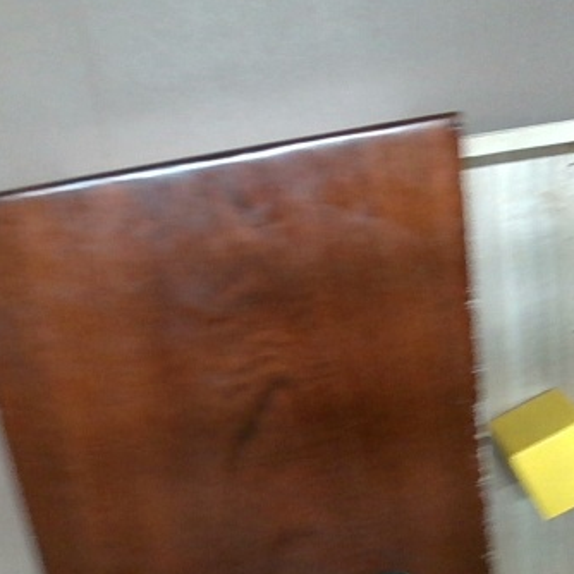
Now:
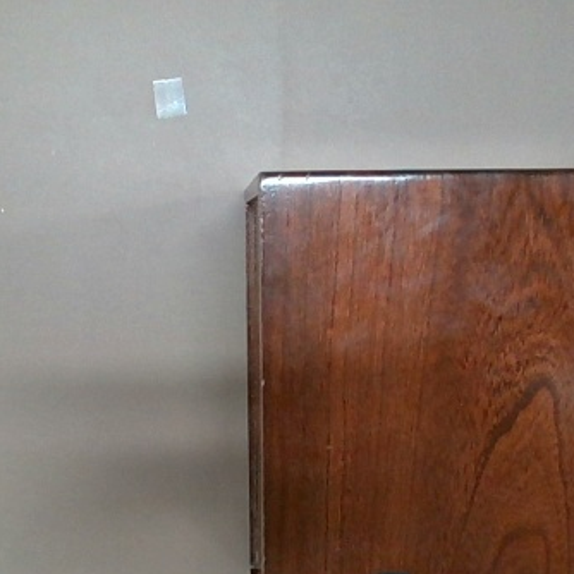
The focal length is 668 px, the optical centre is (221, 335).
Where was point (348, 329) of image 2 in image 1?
[60, 350]
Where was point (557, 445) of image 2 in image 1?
[309, 445]
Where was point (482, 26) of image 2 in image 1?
out of view
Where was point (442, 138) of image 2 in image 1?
[266, 88]
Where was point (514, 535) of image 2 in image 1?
[283, 538]
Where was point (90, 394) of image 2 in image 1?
out of view
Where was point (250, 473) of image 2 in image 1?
hidden
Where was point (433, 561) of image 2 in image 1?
[205, 568]
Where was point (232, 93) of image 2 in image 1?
[37, 80]
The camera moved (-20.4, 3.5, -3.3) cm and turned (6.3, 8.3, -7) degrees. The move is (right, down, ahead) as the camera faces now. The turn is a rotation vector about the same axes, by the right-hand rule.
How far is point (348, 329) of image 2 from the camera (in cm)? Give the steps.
Match in image 1: (60, 350)
Lens distortion: small
Corrected for the turn = (60, 350) rotated by (-6.3, -8.3, 7) degrees = (-54, 399)
Parallax in x = -54 - 348 = -402 px
Pixels from centre = -54 - 221 = -275 px
Depth = (focal length * move right - pixels from centre * move ahead) / parallax = (668 * (-20.4) - (-275) * (-3.3)) / (-402) = (-13627.2 - 907.5) / (-402) = -14534.7 / (-402) = 36.2 cm
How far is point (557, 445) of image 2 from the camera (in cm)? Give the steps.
Match in image 1: (309, 445)
Lens distortion: small
Corrected for the turn = (309, 445) rotated by (-6.3, -8.3, 7) degrees = (194, 525)
Parallax in x = 194 - 557 = -363 px
Pixels from centre = 194 - 221 = -27 px
Depth = (focal length * move right - pixels from centre * move ahead) / parallax = (668 * (-20.4) - (-27) * (-3.3)) / (-363) = (-13627.2 - 89.1) / (-363) = -13716.3 / (-363) = 37.8 cm
